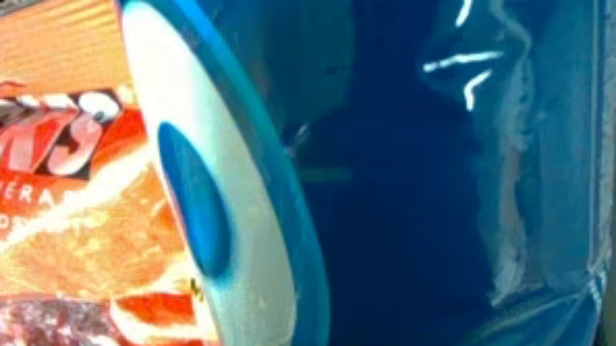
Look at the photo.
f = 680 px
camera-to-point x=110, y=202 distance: 13.6 centimetres
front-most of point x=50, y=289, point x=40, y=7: point x=40, y=7
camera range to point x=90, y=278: 14.9 centimetres
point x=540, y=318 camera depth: 5.8 centimetres
